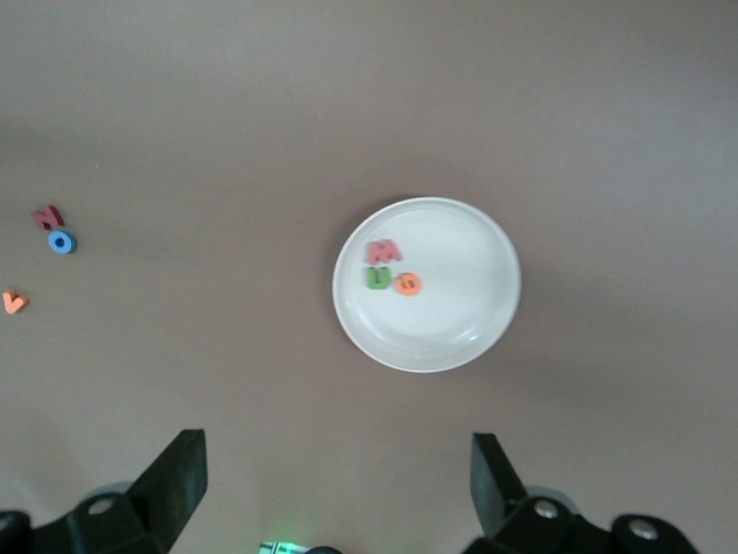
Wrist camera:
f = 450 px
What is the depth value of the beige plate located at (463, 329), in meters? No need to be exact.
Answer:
About 0.51 meters.
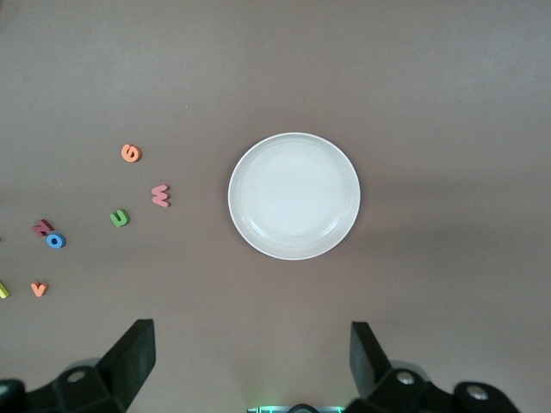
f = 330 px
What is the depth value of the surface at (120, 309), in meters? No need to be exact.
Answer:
About 0.59 meters.
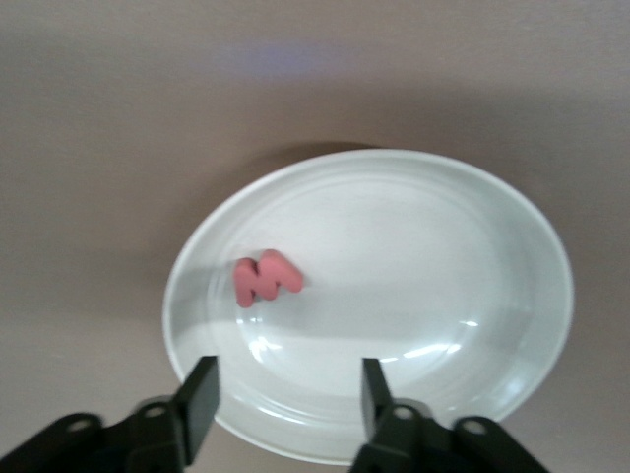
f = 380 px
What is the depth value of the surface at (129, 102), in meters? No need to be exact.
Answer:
About 0.16 meters.
